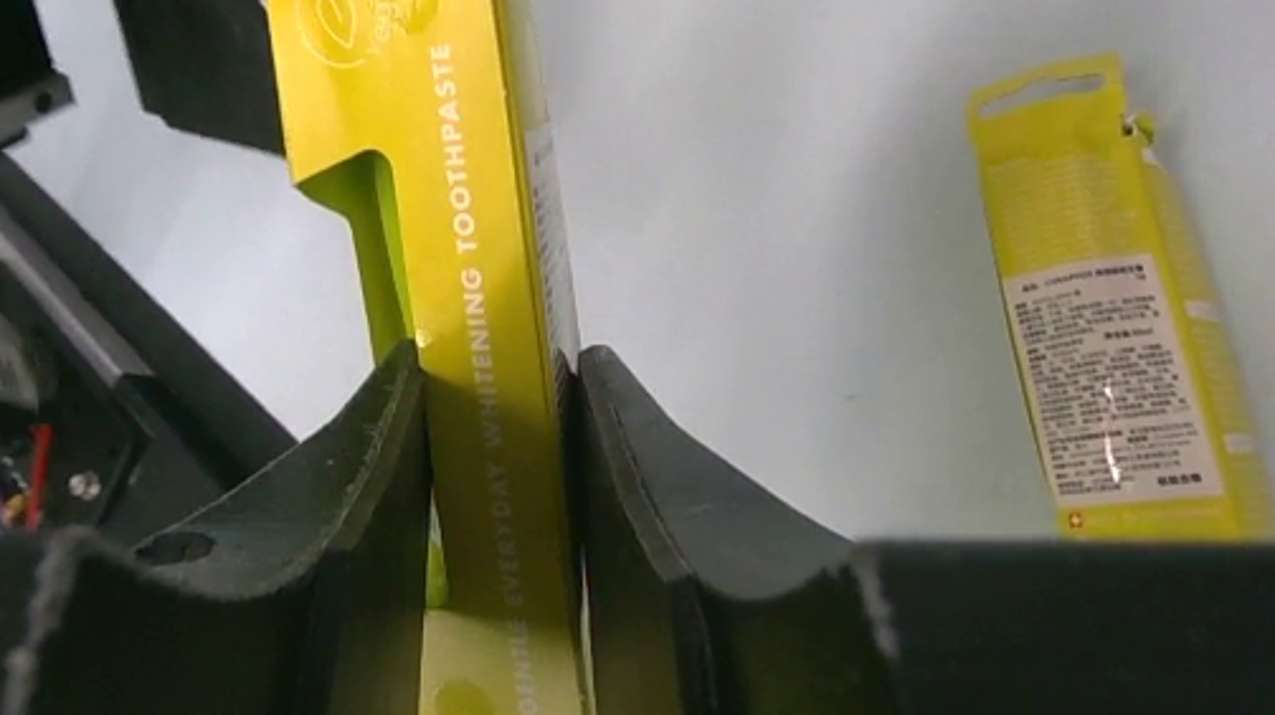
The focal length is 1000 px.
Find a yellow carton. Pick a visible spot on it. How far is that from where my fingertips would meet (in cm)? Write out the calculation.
Where the fingertips would meet: at (507, 361), depth ≈ 14.9 cm
Yellow carton: at (1131, 386), depth ≈ 21.8 cm
Forward = object depth - fingertip depth = 21.8 - 14.9 = 6.9 cm
Right of the fingertips ≈ 13.8 cm
Down from the fingertips ≈ 1.4 cm
Straight-line distance = √(forward² + right² + down²) = √(6.9² + 13.8² + 1.4²) = 15.5 cm
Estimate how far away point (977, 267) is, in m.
0.28
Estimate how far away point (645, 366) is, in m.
0.33
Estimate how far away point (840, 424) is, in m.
0.29
